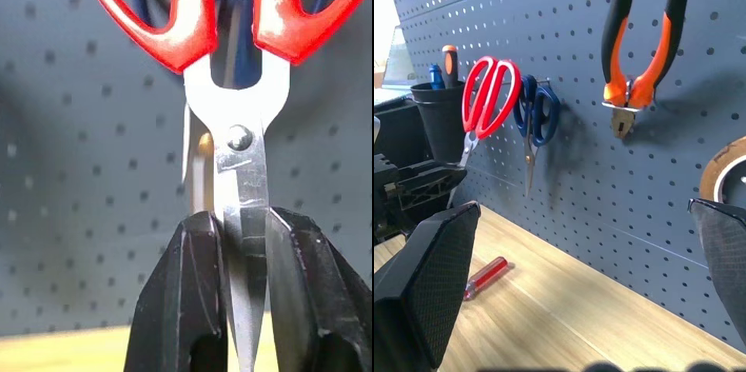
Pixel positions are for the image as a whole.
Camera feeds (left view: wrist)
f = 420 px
[request] Order pixel (309,117) and the red-handled scissors at (238,115) by distance to the camera: which is closest?
[reply] The red-handled scissors at (238,115).
[request] Pixel (324,311) is how far from the camera? (Unit: cm) Round it. Spell it out.
[reply] Seven centimetres.
[request] how far away is pixel (258,232) from the camera in this shot
(Unit: cm) Round it. Spell it out.
[reply] Ten centimetres.
[request] Who is nearer to the camera, pixel (193,59) or pixel (360,323)?
[reply] Pixel (360,323).
